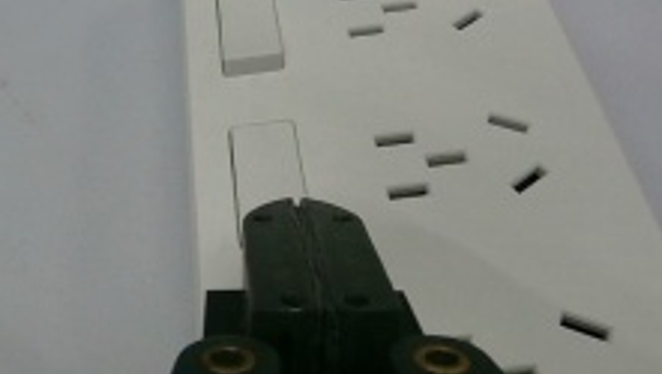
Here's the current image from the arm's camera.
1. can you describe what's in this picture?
a dark gripper with its fingers closed is over a white panel with rocker switches and socket slots, which looks like a power strip. the panel lies on a plain, pale surface, and the picture is a bit blurry.
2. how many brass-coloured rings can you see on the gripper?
two
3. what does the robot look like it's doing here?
it seems to be reaching for or pressing a switch on a power strip.
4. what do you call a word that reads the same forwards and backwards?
a palindrome
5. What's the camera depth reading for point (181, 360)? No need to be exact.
In camera coordinates, point (181, 360) has a depth of 7 centimetres.
